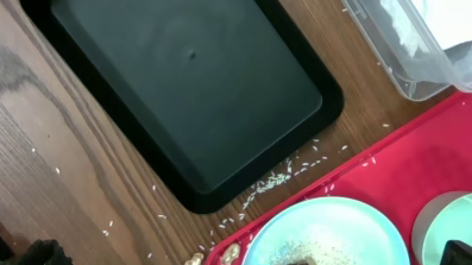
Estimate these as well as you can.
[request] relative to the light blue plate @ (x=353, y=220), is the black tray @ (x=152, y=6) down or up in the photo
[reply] Up.
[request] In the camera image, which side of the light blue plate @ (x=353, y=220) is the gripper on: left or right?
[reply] Left.
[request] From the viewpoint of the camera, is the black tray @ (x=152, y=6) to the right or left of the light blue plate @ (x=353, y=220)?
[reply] Left.
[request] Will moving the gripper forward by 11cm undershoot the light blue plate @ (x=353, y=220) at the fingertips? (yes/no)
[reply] Yes.
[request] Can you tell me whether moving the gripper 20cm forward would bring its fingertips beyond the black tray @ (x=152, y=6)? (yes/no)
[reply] No.
